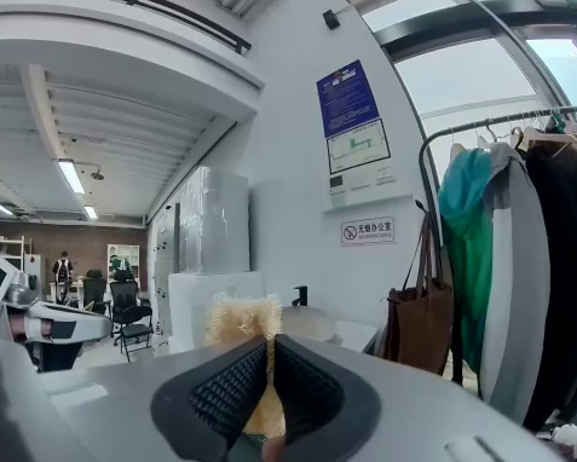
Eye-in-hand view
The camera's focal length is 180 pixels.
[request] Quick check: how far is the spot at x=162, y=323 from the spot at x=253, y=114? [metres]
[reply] About 2.29 meters.
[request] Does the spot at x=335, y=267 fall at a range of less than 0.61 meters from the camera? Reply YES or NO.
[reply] NO
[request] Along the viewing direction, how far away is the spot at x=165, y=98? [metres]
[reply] Estimated at 1.37 meters.
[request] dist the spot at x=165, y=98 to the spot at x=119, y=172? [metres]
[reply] 1.93 meters
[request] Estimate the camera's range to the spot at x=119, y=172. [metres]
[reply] Somewhere near 2.32 meters.
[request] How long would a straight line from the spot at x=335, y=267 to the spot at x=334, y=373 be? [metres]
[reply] Estimated: 0.86 meters.
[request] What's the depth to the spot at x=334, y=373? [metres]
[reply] It's roughly 0.06 meters from the lens.
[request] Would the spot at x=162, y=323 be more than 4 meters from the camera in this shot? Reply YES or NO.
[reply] NO
